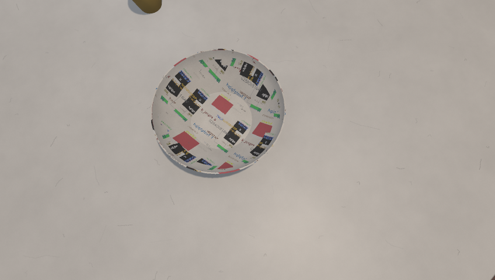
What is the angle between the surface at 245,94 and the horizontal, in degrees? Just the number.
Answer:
39
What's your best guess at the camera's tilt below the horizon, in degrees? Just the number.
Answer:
73
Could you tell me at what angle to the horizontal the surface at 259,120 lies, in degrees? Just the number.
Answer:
40
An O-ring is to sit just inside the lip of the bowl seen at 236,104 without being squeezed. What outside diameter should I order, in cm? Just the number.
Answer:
14.3
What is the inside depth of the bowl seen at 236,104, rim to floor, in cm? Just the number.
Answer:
3.8
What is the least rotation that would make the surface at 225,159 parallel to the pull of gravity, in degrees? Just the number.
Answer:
47
